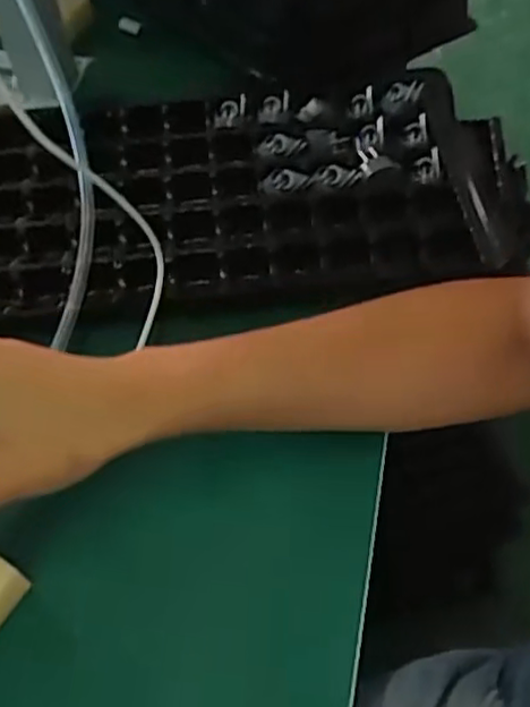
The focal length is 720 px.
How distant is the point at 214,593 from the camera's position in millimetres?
395

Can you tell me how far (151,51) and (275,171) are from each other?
0.775 feet

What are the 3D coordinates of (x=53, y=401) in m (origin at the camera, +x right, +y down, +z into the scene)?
(-0.095, 0.021, 0.326)

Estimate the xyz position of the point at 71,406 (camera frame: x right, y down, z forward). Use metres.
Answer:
(-0.087, 0.024, 0.327)

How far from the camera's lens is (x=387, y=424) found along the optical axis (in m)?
0.400

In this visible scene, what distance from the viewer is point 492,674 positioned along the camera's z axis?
483 millimetres

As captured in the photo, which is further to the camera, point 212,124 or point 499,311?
point 212,124

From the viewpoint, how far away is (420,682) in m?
0.474

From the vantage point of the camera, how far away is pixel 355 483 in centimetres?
41.2

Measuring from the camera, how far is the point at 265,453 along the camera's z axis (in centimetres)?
41.0

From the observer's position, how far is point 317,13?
0.589 metres

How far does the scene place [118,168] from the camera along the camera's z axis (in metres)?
0.522

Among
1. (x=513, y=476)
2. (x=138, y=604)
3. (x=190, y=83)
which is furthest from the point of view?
(x=513, y=476)

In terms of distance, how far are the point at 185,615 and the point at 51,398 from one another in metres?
0.143

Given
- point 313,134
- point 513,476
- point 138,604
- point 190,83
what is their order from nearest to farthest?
point 138,604
point 313,134
point 190,83
point 513,476

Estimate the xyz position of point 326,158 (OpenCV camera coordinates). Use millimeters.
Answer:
(44, -140, 512)

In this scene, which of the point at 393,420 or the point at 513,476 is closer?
the point at 393,420

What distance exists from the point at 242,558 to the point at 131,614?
64 millimetres

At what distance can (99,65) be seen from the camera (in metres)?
0.632

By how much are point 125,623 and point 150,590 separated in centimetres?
2.0

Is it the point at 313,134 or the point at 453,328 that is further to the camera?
the point at 313,134

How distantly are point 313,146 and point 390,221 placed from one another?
3.45 inches

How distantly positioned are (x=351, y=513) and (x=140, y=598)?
0.400 feet
